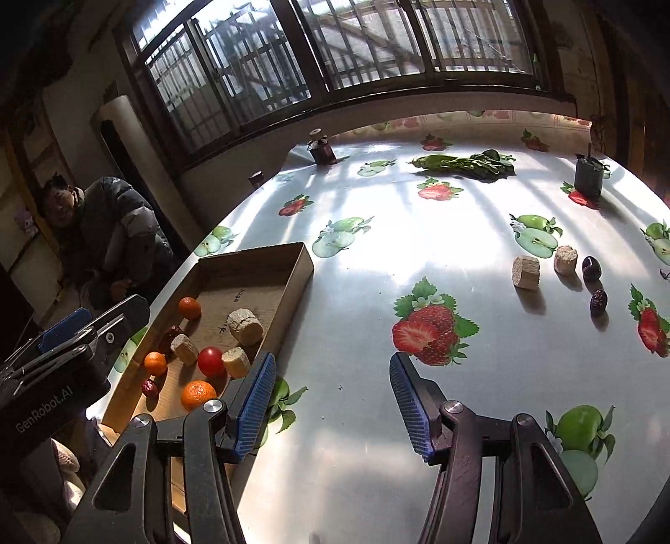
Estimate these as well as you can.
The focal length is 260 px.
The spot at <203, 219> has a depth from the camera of 192.0 centimeters.
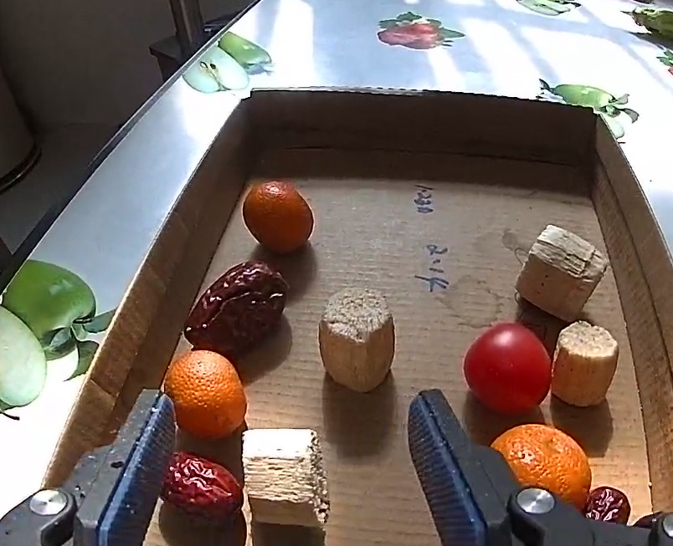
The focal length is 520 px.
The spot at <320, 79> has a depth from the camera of 36.2 centimeters.
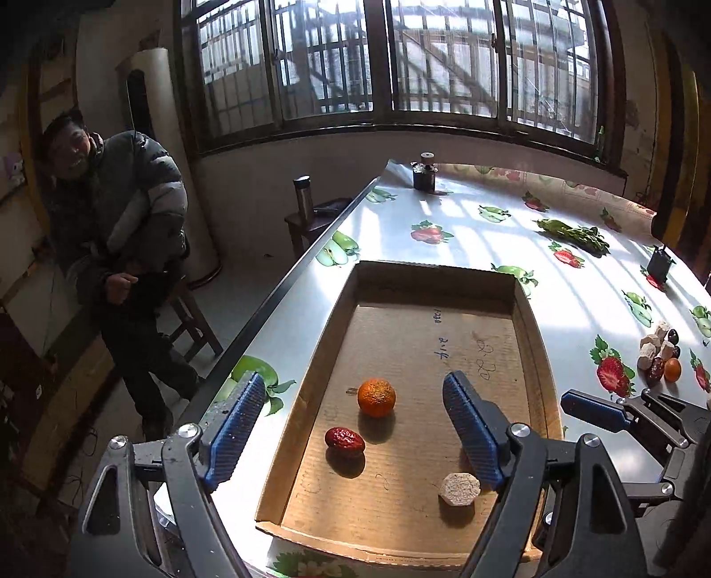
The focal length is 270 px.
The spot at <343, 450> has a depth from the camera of 18.2 centimeters.
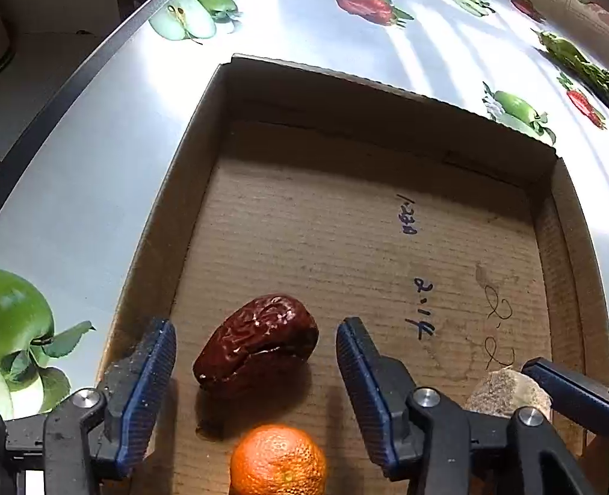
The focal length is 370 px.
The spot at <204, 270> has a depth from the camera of 14.7 centimeters.
